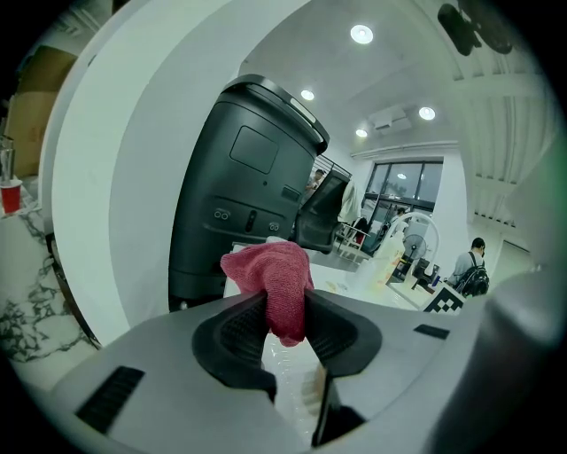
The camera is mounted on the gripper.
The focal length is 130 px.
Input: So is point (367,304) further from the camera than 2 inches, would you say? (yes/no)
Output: yes
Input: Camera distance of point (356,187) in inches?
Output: 34.0 inches
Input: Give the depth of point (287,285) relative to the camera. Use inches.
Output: 3.6 inches
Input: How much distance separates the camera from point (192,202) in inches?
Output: 15.3 inches
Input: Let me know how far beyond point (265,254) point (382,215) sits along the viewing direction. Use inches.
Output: 200.6 inches
